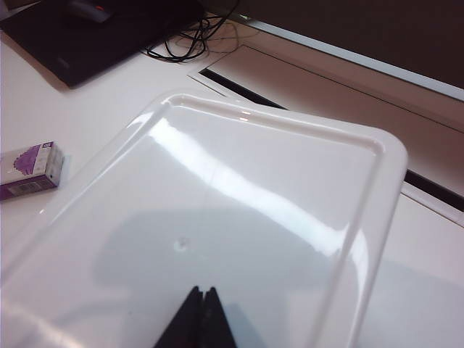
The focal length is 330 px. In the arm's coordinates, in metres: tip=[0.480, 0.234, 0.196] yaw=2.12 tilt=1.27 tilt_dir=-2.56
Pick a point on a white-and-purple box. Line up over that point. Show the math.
White-and-purple box: at (31, 170)
Going straight down, the gripper lands: below the image
Gap right in the image ≈ -0.235 m
Gap up in the image ≈ 0.199 m
Image right, in the arm's axes = (cos(yaw), sin(yaw)) = (cos(2.12), sin(2.12)) = (-0.522, 0.853)
Image up, in the arm's axes = (-sin(yaw), cos(yaw)) = (-0.853, -0.522)
Move = gap right × image right + gap up × image up = -0.235 × (-0.522, 0.853) + 0.199 × (-0.853, -0.522) = (-0.047, -0.304) m
Target = tip + move = (0.480, 0.234) + (-0.047, -0.304) = (0.433, -0.070) m
Distance to move = √((-0.047)² + (-0.304)²) = 0.308 m
Lined up before moving (within 0.02 m)? 0.308 ≥ 0.02, so no
